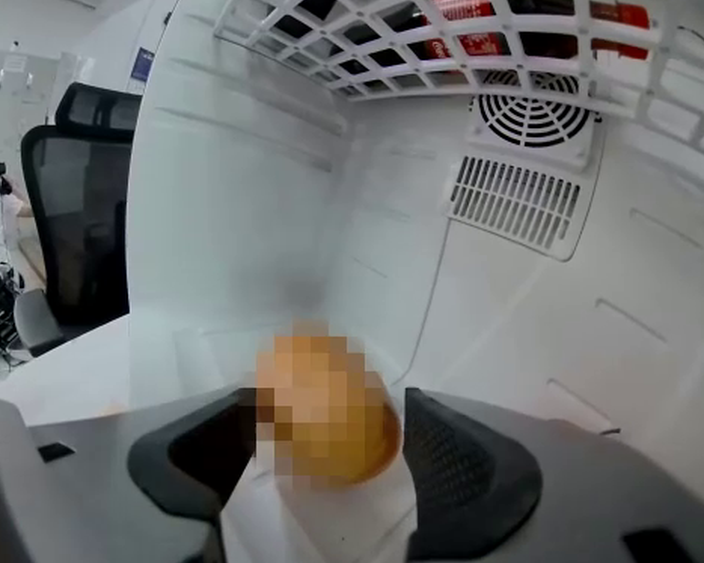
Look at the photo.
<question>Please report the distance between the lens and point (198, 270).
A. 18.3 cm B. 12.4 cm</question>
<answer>A.</answer>
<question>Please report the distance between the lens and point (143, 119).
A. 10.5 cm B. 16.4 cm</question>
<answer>A.</answer>
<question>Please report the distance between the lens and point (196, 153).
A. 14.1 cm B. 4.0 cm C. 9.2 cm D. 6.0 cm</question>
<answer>A.</answer>
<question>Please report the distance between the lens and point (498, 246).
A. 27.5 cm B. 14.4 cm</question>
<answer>B.</answer>
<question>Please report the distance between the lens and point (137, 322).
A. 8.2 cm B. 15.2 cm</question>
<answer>B.</answer>
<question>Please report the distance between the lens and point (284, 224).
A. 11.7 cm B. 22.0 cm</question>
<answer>B.</answer>
